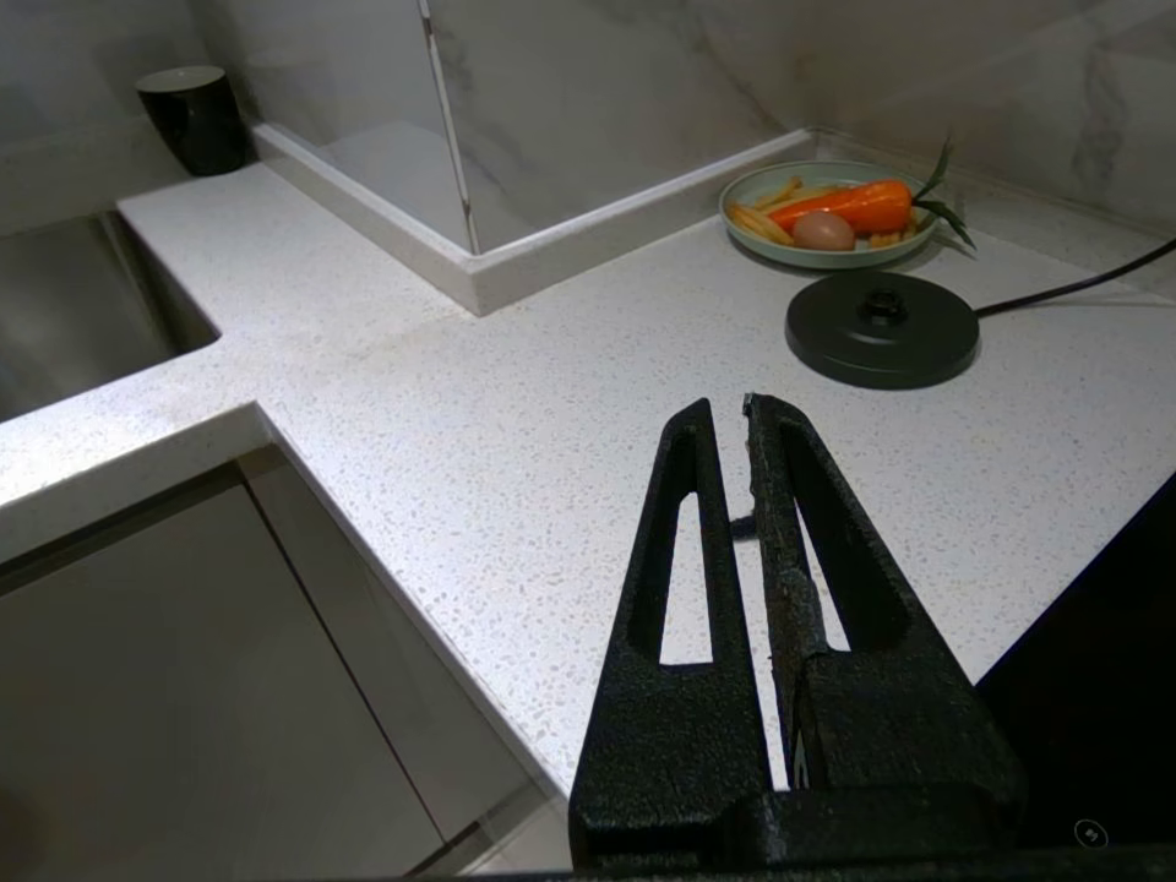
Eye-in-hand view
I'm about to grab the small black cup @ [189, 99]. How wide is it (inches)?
3
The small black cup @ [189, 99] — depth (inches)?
31
